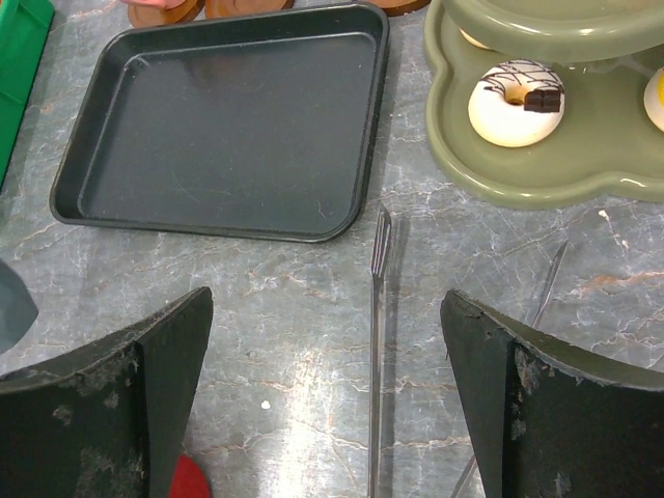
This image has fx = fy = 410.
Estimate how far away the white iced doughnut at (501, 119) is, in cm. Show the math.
Real span ≈ 6.5 cm
Edge pixels: (469, 103), (563, 103)
Span in pixels = 563 - 469 = 94 px
Depth = focal length × real span / span in pixels = 410 × 6.5 / 94 = 28.4 cm
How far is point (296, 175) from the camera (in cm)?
37.3
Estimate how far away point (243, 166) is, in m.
0.394
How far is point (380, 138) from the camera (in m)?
0.360
